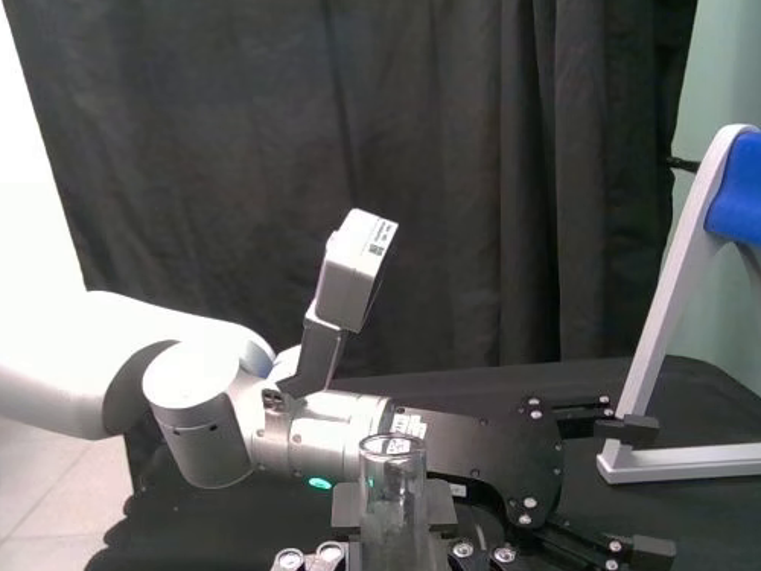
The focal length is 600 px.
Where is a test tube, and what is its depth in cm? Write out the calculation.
Location: (396, 555)
Edges: (361, 529), (426, 527)
Apparent size = sqrt((426 - 361)^2 + (529 - 527)^2) = 65 px
Real size ≈ 1.6 cm
Distance from the camera = focal length * real size / apparent size = 600 * 1.6 / 65 = 14.8 cm
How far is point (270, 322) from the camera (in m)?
1.307
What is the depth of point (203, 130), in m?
1.209
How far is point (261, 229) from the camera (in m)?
1.245
